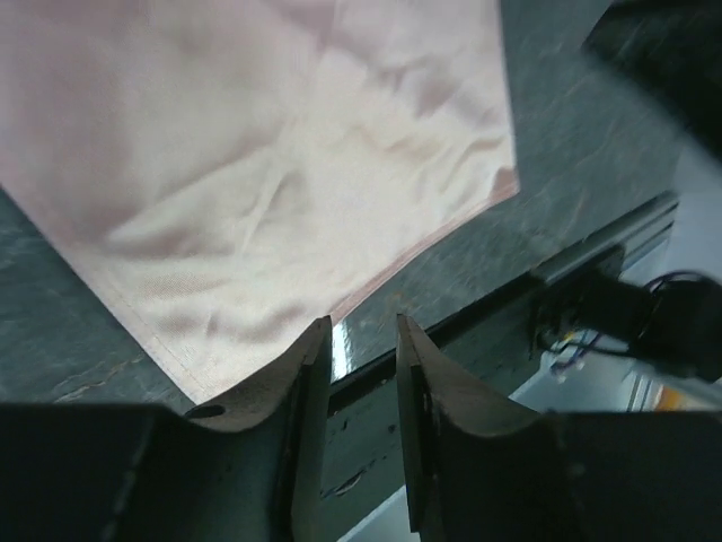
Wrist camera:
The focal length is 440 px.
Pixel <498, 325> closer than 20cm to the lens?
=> nope
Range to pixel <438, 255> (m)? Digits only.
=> 0.304
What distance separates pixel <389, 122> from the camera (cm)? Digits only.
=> 23.8
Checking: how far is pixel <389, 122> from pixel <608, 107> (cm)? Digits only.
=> 28.1
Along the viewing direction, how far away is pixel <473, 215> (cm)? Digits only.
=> 31.5
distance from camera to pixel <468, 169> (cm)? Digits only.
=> 29.6
